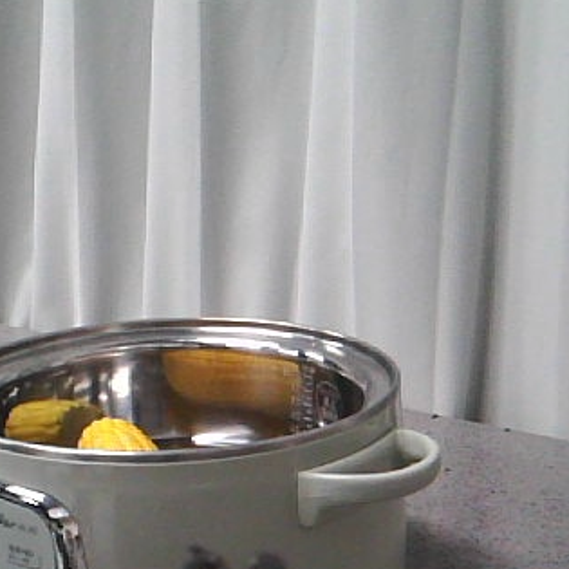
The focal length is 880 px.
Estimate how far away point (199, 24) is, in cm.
83.1
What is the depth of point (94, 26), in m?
0.922
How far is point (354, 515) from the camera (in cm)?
37.7
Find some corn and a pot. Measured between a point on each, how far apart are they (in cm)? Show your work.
Corn: pixel (111, 434), depth ≈ 49.0 cm
Pot: pixel (58, 546), depth ≈ 35.2 cm
Offset in the image plane ≈ 3.5 cm
Depth offset = 49.0 - 35.2 = 13.8 cm
Straight-line distance = sqrt(offset in the image plane^2 + depth offset^2) = sqrt(3.5^2 + 13.8^2) = 14.2 cm
